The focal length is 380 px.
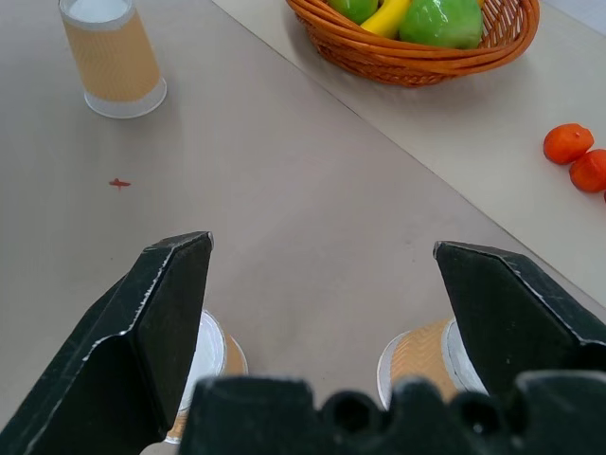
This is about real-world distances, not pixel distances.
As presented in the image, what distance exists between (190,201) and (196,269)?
0.743ft

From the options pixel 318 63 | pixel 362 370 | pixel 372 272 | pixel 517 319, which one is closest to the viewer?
pixel 517 319

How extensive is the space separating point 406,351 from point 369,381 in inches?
1.36

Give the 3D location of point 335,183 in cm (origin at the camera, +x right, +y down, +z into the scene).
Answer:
(3.3, -3.7, 33.4)

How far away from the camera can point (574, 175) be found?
372 mm

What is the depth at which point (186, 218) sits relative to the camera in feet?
0.967

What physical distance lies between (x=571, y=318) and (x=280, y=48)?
1.353 feet

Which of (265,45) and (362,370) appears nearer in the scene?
(362,370)

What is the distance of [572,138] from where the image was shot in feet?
1.194

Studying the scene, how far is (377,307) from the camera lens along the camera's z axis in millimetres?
283

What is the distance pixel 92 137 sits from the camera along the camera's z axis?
1.046ft

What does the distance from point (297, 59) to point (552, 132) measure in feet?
0.902

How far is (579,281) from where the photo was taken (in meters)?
0.321

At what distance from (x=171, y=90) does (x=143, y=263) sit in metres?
0.333

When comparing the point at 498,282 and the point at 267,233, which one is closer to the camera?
the point at 498,282

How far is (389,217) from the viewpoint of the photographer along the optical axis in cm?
32.4

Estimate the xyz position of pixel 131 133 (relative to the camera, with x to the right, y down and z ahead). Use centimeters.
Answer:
(-14.8, -8.1, 32.8)

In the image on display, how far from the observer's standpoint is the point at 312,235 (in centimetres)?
30.4

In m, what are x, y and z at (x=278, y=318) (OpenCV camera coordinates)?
(-0.014, 0.067, 0.267)

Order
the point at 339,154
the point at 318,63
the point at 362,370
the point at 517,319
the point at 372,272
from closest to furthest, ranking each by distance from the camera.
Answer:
1. the point at 517,319
2. the point at 362,370
3. the point at 372,272
4. the point at 339,154
5. the point at 318,63

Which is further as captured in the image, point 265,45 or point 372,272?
point 265,45

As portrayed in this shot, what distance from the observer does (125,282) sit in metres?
0.066

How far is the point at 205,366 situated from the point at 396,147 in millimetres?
280
